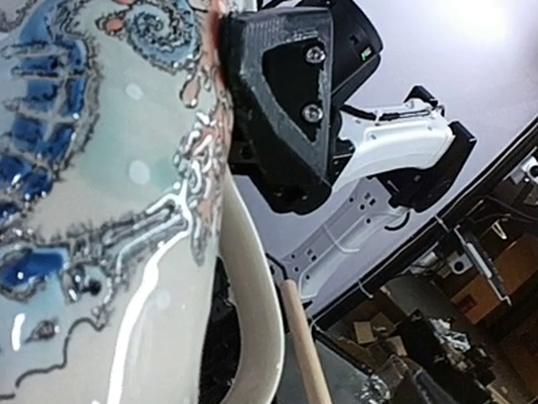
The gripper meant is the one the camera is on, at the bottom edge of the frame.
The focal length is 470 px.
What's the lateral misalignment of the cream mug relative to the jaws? Left: 3.5 cm
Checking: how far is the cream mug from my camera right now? About 6.9 cm
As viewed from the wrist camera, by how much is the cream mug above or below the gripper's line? Up: 5.3 cm
